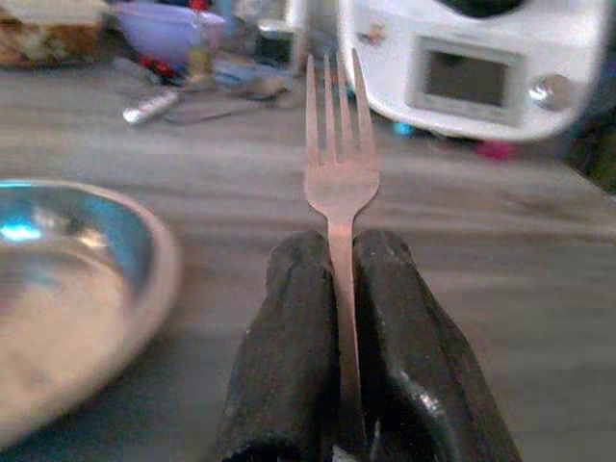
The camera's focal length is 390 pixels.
The vector from the fork at (338, 174) to the surface at (179, 49) has a length of 446 mm.
The fork at (338, 174) appears at a camera distance of 120 mm.
How much farther the surface at (568, 188) is than the surface at (522, 240) from the camera: 98 mm.
Taking the surface at (417, 279) as the reference, the surface at (535, 260) is farther away by 180 mm.
Looking through the camera, the surface at (268, 238) is about 226 mm away.
